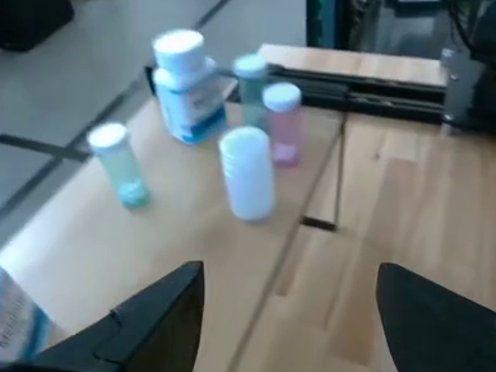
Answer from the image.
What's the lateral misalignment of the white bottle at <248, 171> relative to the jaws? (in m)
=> left by 0.020m
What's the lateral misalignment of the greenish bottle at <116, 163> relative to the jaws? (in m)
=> left by 0.113m
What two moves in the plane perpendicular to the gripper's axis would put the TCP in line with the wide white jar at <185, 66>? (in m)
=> left by 0.071m / up by 0.052m
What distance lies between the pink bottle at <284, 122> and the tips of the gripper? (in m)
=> 0.213m
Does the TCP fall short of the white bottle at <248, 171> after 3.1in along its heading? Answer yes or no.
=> yes
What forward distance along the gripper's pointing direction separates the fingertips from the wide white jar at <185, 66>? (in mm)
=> 245mm
